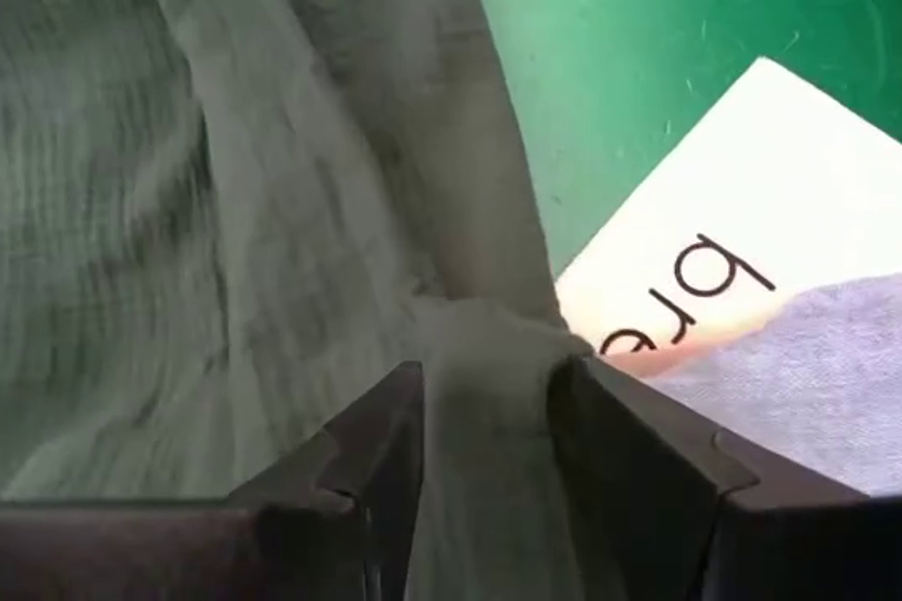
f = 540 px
**how far forward must the claw go to be level with the garment near 846,386**
about 1.0 inches

**How far left/right must the TCP travel to sit in line with the garment near 846,386?**
right: 3.6 inches

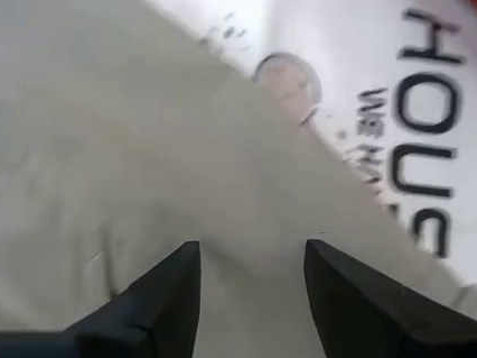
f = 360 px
**how far forward must the claw go to be level with the beige garment near 72,147**
about 1.6 inches

**How far left/right must the TCP travel to sit in line with the beige garment near 72,147?**
left: 2.6 inches

